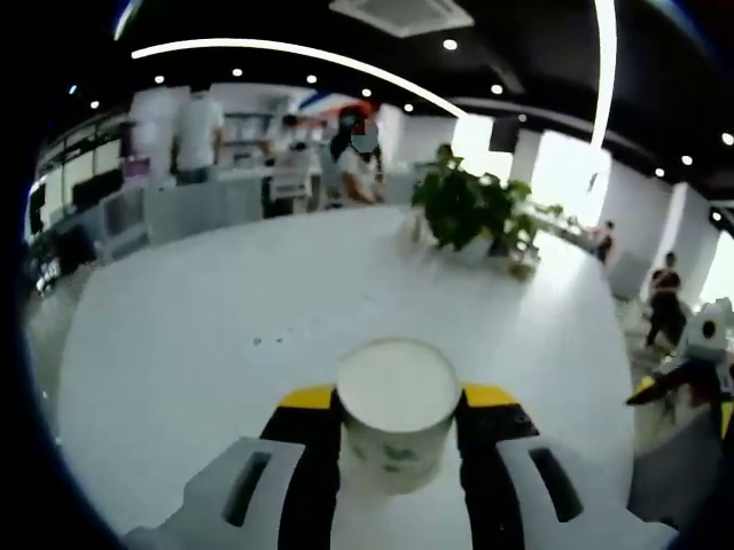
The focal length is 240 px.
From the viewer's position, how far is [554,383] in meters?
0.323

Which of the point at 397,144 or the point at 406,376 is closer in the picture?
the point at 406,376

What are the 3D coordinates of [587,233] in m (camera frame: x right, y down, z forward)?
(2.550, -0.641, 2.380)

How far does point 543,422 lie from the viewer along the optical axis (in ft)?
0.841

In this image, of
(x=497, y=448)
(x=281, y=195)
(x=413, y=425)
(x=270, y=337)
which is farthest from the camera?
(x=281, y=195)

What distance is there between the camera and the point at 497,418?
0.073m

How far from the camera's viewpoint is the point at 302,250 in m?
0.621

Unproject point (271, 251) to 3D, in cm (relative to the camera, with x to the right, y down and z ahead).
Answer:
(-31.9, -8.2, 58.7)

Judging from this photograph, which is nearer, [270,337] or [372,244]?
[270,337]

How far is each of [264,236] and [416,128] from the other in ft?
19.659

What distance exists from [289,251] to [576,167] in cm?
541.9

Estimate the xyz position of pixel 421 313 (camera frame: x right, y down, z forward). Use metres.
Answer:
(0.056, 0.058, 0.455)

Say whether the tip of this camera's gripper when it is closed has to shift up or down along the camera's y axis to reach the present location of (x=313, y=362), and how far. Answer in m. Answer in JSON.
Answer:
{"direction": "down", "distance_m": 0.060}

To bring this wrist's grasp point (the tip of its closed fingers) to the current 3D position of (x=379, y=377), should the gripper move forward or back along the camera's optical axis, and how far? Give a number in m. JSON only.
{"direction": "back", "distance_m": 0.024}

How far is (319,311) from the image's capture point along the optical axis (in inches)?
16.25

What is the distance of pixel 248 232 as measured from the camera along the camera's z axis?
69.1cm

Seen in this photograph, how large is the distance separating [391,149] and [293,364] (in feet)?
20.560

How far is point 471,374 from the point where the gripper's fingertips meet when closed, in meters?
0.259

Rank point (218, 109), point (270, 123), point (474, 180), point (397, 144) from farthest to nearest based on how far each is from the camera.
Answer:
1. point (397, 144)
2. point (270, 123)
3. point (218, 109)
4. point (474, 180)

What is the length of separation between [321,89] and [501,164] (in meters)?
4.169

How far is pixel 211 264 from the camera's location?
1.575 feet

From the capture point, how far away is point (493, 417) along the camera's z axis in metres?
0.074

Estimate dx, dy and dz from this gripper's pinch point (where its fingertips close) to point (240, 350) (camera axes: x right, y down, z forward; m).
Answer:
(-0.218, 0.048, 0.171)

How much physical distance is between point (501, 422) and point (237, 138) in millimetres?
4979

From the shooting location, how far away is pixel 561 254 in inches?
44.12

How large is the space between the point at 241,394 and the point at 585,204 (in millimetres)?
5571
